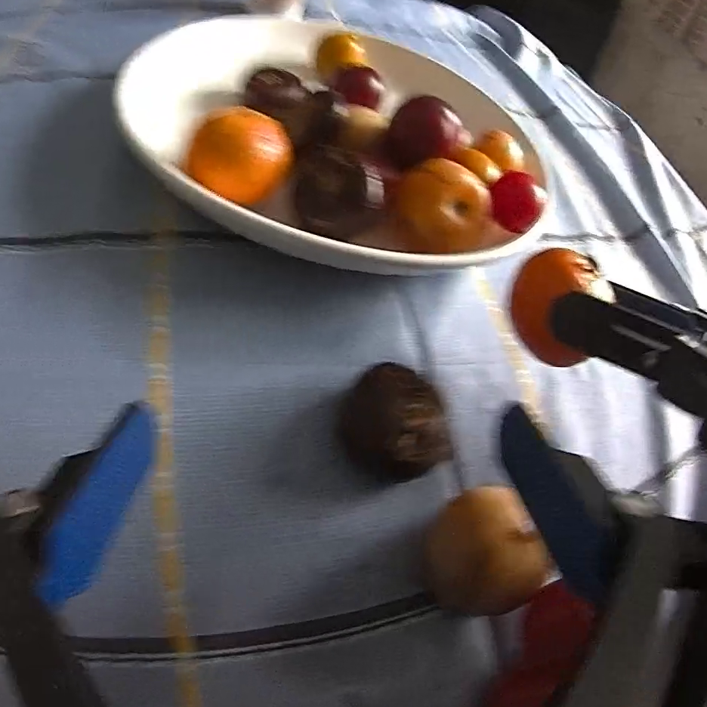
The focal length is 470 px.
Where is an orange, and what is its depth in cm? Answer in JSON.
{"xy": [240, 153], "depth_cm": 18.3}
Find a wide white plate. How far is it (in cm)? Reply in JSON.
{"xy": [189, 71], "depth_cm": 26.6}
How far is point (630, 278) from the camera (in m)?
0.28
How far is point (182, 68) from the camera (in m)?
0.26
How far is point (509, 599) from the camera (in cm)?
10.9
